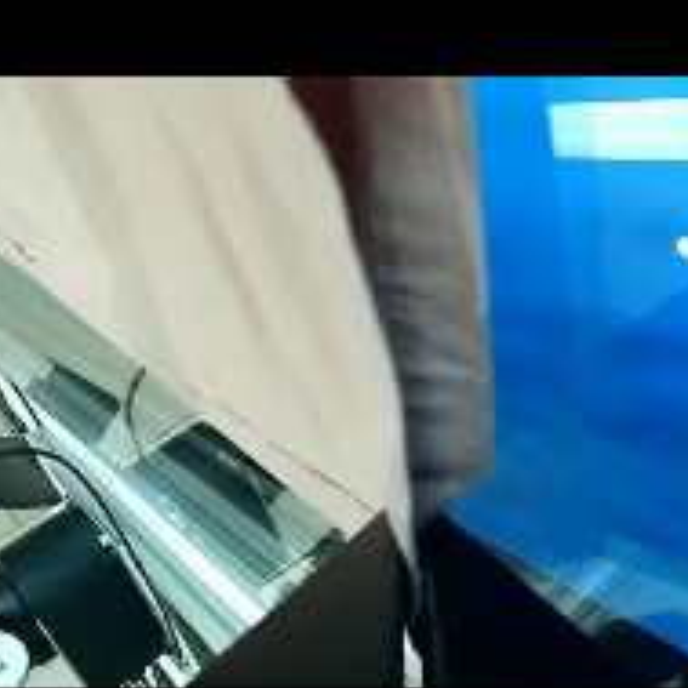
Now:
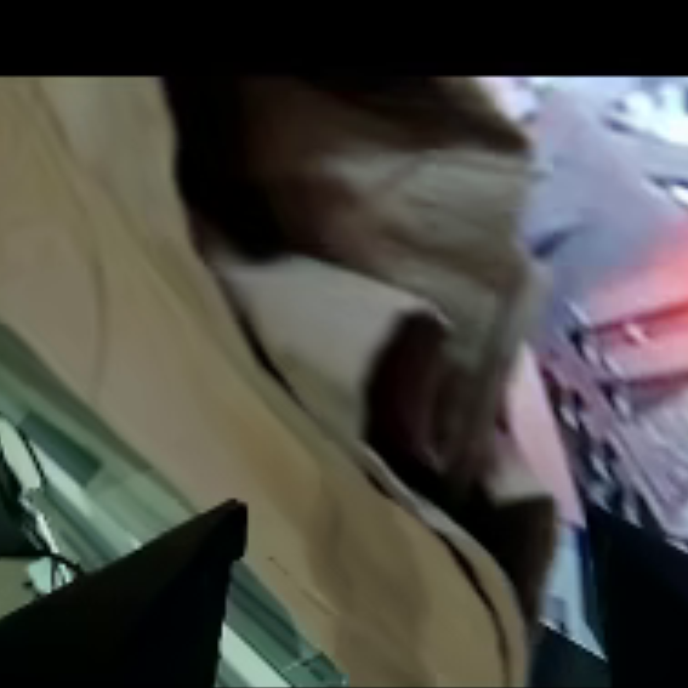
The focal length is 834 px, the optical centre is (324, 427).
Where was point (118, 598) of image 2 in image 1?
on the gripper
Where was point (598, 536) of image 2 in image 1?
on the gripper
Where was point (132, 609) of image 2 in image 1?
on the gripper
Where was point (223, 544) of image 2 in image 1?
on the gripper
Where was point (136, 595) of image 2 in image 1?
on the gripper
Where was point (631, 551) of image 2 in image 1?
on the gripper
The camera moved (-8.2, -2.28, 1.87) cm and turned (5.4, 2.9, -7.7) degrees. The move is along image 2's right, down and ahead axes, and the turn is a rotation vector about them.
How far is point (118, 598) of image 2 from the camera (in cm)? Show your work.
Match in image 1: it moves with the camera, so can't triangulate
Depth ≈ 12.2 cm
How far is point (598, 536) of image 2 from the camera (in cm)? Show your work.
Match in image 1: it moves with the camera, so can't triangulate
Depth ≈ 15.4 cm
